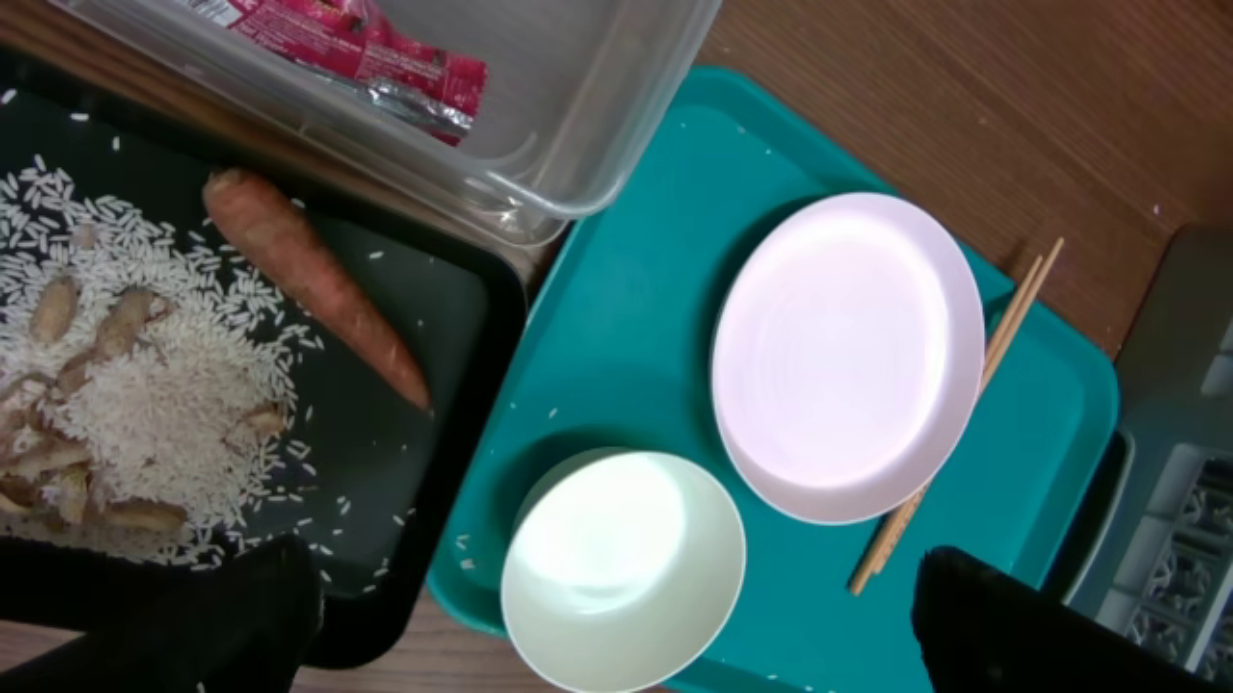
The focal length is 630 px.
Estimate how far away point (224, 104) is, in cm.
25.3
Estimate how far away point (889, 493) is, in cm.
37.5
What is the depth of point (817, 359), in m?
0.36
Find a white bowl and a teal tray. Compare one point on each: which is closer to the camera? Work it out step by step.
White bowl: at (850, 335), depth ≈ 36.7 cm
Teal tray: at (605, 384), depth ≈ 32.4 cm
Depths: 32.4 < 36.7
Closer to the camera: teal tray
